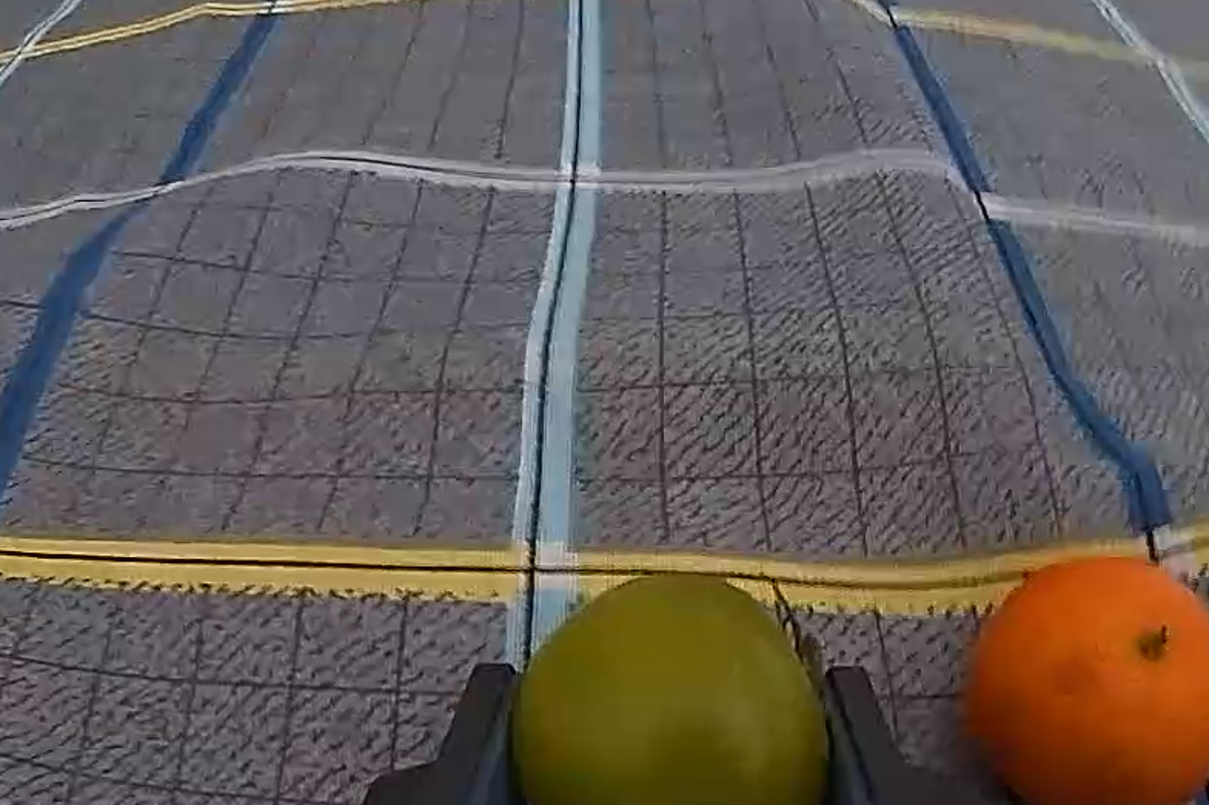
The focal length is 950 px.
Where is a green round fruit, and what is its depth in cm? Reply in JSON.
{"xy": [664, 714], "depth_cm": 9.5}
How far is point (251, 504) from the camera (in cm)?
14.6
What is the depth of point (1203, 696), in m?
0.105
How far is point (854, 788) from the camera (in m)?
0.091
